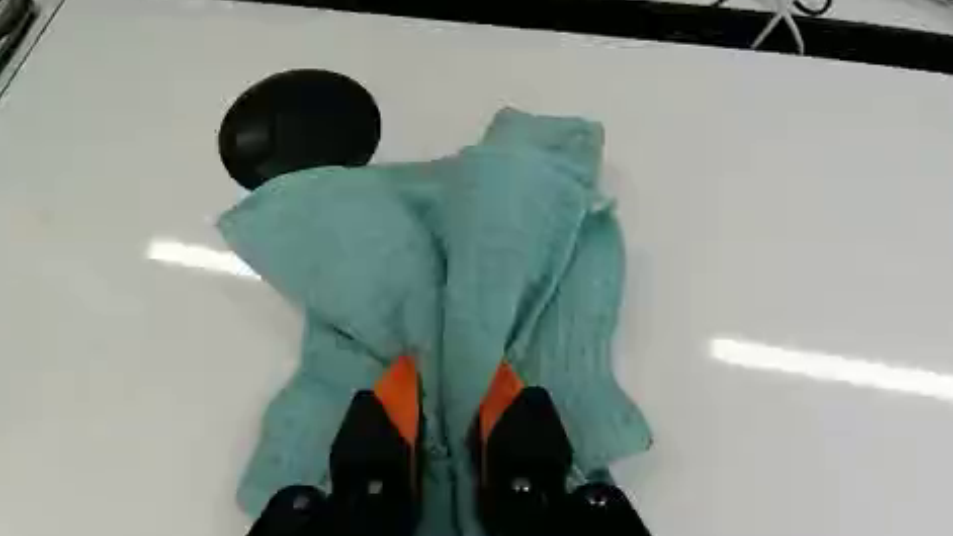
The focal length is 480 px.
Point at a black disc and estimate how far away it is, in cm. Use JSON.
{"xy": [300, 126], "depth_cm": 26.5}
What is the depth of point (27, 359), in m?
0.217
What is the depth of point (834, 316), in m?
0.219
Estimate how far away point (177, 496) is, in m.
0.193
